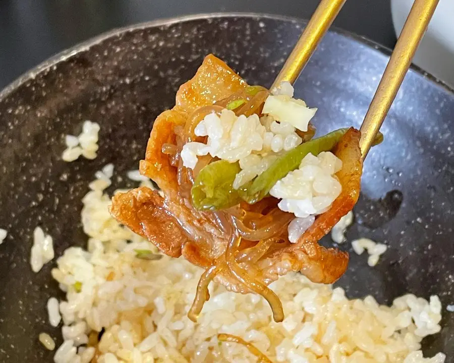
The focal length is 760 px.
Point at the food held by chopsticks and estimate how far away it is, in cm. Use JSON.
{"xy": [244, 186], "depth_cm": 19.7}
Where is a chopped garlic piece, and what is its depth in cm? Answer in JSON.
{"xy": [289, 111], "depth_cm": 20.5}
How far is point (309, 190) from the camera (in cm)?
19.2
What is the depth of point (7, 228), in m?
0.261
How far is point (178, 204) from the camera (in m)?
0.214
